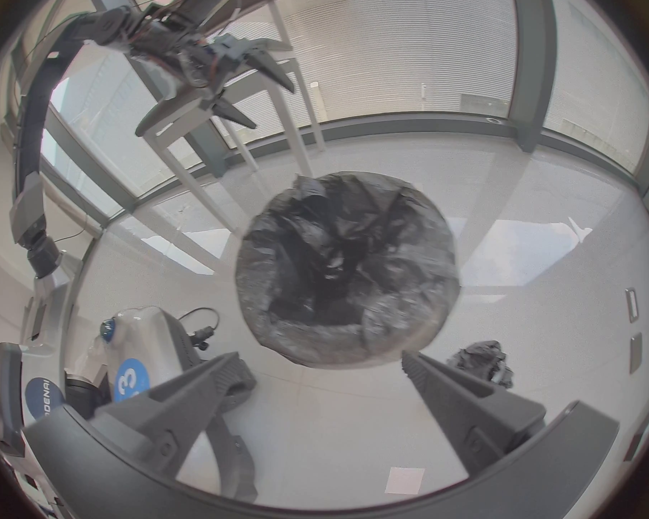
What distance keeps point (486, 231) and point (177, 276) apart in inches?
40.32

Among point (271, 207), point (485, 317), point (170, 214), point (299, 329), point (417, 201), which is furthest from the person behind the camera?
point (170, 214)

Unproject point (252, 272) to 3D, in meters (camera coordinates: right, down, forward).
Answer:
(-0.080, 0.014, 0.197)

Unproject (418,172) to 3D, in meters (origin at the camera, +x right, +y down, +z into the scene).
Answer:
(0.304, -0.277, 0.525)

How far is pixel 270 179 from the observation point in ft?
2.365

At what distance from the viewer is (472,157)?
0.501m

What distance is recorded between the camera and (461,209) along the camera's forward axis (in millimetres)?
423

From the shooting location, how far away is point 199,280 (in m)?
0.557

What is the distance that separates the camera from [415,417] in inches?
9.85

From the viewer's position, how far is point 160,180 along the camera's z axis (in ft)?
3.599

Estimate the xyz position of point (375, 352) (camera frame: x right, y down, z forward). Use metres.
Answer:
(0.038, 0.070, 0.128)

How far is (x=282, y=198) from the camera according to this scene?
0.236 metres

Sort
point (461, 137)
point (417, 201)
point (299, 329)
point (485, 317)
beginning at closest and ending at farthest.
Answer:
1. point (299, 329)
2. point (417, 201)
3. point (485, 317)
4. point (461, 137)

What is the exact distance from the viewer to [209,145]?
30.15 inches

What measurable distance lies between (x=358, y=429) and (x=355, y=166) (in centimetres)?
73.8

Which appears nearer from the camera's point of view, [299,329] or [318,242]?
[299,329]

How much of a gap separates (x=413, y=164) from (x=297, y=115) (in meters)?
0.573

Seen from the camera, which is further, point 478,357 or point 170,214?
point 170,214

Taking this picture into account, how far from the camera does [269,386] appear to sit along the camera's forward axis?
0.344 m

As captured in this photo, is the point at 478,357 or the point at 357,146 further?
the point at 357,146

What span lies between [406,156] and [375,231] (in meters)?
0.520

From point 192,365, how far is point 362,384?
0.297 metres

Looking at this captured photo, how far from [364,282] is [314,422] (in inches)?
12.07
